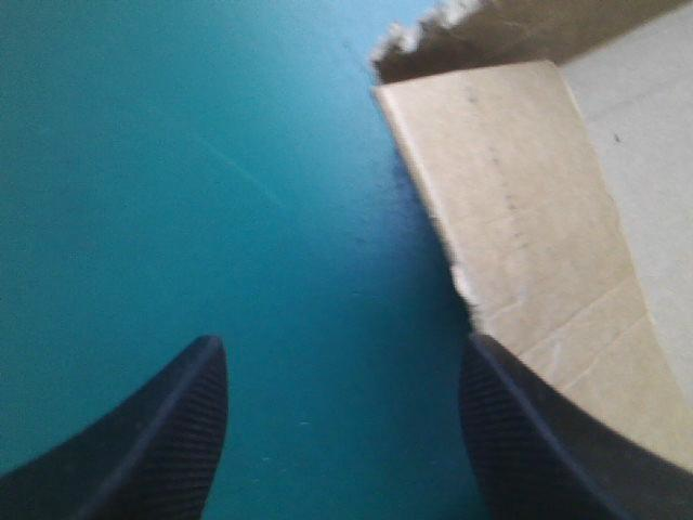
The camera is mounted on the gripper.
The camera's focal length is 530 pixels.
Which lies at a shorter distance from the camera: the spot at (593, 111) or the spot at (193, 439)?
[a] the spot at (593, 111)
[b] the spot at (193, 439)
Answer: b
The spot at (107, 172): more than 10 cm from the lens or not?
[a] Yes
[b] No
Answer: a
The spot at (308, 449) is further than the spot at (523, 410) by how much?
[a] 10.8 cm
[b] 19.0 cm
Answer: b
Let me know whether the spot at (350, 131) is farther from the camera than 40 cm.
[a] No
[b] Yes
Answer: a
